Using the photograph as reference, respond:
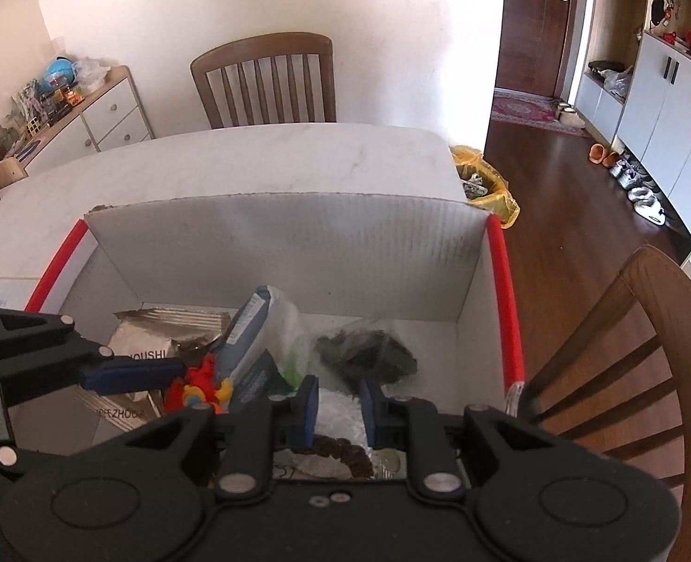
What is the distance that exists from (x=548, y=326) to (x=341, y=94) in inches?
42.10

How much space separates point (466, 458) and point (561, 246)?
5.033ft

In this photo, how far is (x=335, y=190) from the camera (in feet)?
1.180

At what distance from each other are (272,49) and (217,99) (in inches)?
10.25

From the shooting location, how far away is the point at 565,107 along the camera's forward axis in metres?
2.025

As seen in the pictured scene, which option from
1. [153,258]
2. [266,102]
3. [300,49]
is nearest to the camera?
[153,258]

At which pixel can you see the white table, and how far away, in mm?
(256, 161), 410 mm

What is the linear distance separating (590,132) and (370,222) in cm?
271.8

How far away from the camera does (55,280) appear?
175mm

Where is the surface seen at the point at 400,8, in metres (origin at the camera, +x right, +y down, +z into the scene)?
(0.168, -0.830, 0.802)

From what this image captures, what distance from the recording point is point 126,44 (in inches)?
33.65

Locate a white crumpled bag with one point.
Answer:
(340, 413)

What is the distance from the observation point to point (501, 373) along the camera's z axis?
12.4 cm

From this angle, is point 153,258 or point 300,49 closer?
point 153,258

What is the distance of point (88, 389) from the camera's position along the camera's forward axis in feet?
0.375

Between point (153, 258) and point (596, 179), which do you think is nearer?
point (153, 258)

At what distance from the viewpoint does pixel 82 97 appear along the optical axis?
2.697ft

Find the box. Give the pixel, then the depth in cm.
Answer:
(284, 245), 21.1 cm

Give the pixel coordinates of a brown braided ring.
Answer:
(340, 451)

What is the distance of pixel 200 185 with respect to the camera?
39.3cm

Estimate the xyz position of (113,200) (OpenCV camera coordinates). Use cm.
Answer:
(-32.8, -12.0, 40.5)

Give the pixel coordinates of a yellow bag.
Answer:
[489,178]
